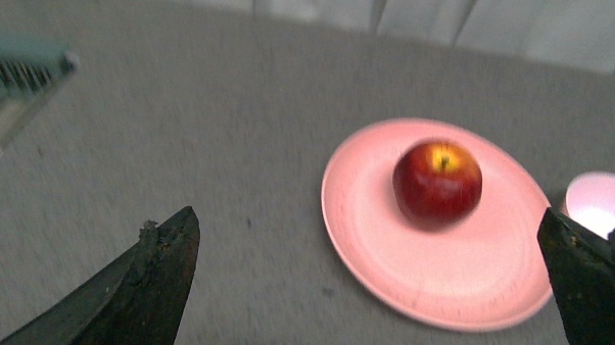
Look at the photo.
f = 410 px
Input: For the plate @ column 473, row 276 to come late in a sideways sweep across the picture, which side should the sweep start on, left or right?
Output: left
Input: If the camera swivels sideways, in which direction, right or left, is the bowl @ column 603, row 201 lost before it is ever centred?
Output: left
